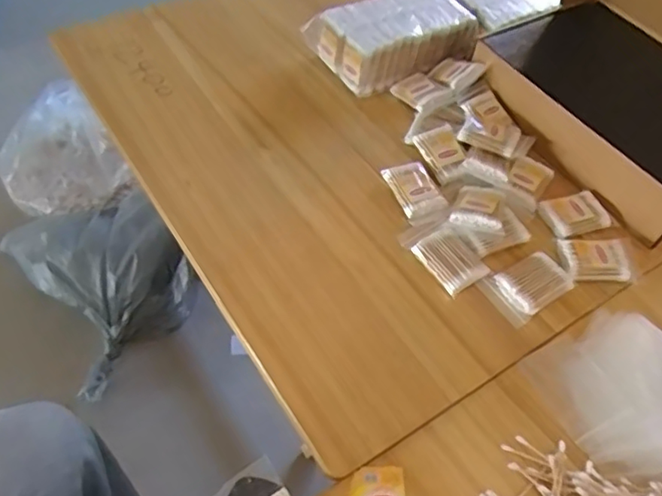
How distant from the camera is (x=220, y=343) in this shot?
3.679 feet

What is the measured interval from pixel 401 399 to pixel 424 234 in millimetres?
199

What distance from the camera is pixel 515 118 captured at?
30.72 inches

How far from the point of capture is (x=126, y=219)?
112.9 cm

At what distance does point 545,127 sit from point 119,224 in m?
0.787

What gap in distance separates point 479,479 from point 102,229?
865 millimetres

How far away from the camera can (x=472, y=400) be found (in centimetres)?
57.5

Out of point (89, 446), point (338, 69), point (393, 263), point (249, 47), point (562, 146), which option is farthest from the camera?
point (249, 47)

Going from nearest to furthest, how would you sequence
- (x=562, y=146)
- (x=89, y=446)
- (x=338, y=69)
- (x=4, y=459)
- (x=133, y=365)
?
(x=4, y=459)
(x=89, y=446)
(x=562, y=146)
(x=338, y=69)
(x=133, y=365)

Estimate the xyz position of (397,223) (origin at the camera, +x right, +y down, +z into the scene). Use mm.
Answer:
(79, -29, 692)

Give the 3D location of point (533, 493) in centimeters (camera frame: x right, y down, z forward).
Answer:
(18.1, 21.9, 52.1)

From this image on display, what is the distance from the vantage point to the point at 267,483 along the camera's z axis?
51.0 centimetres

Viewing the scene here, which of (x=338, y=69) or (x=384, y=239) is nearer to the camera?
(x=384, y=239)

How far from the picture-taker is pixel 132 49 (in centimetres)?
84.0

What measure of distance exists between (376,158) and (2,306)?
2.976ft

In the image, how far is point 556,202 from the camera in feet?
2.331

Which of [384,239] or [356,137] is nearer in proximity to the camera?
[384,239]

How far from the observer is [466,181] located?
73.0 cm

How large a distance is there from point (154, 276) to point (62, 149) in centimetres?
37.7

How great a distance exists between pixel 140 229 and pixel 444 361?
0.730m

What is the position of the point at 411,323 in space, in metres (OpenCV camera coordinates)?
(0.084, 0.079, 0.612)

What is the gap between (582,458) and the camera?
54.0 cm

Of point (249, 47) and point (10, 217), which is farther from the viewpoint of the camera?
point (10, 217)
